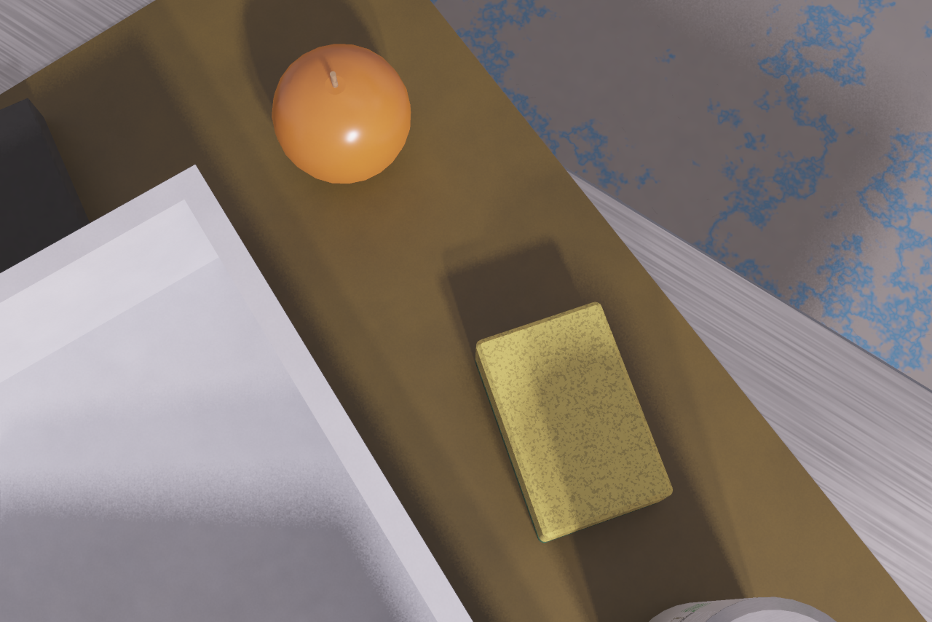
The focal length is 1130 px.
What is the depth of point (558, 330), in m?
0.478
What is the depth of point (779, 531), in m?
0.489
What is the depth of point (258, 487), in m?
0.489
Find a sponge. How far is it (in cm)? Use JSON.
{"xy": [571, 422], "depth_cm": 46.8}
